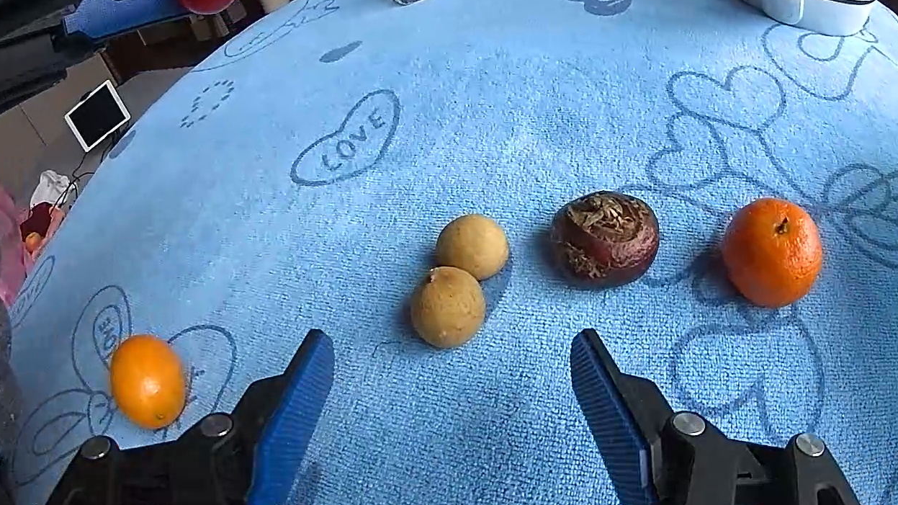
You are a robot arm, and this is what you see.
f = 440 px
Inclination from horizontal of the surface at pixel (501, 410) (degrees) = 0
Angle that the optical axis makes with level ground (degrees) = 52
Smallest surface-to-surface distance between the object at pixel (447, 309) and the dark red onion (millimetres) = 28
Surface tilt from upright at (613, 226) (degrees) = 79
